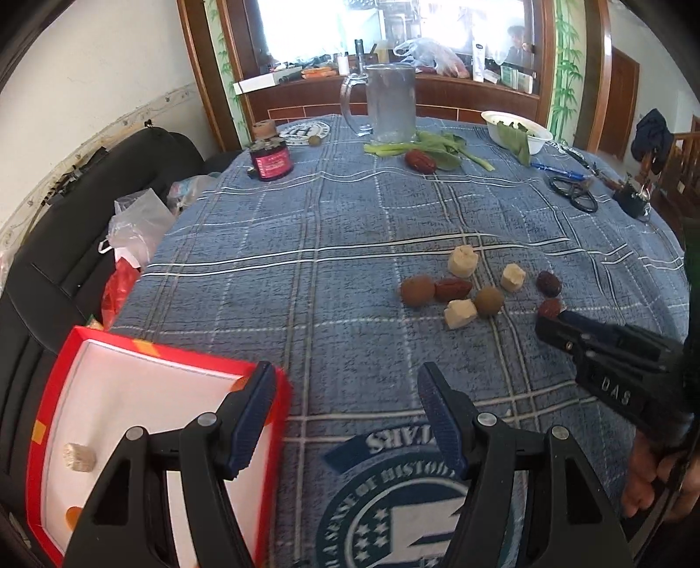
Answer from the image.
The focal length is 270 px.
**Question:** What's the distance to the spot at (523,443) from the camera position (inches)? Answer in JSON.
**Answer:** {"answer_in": 2.4}

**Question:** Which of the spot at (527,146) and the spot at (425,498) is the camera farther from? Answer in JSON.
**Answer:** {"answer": "spot at (527,146)"}

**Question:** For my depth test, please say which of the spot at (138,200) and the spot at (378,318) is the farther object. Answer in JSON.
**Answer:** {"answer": "spot at (138,200)"}

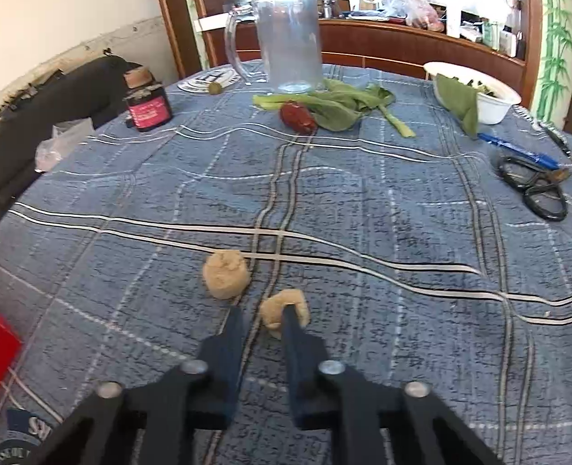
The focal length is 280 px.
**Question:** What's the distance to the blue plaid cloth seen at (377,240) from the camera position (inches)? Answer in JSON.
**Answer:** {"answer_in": 6.4}

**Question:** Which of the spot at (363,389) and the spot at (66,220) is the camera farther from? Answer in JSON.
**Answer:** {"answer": "spot at (66,220)"}

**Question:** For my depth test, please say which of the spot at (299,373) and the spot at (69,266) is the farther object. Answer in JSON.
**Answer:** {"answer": "spot at (69,266)"}

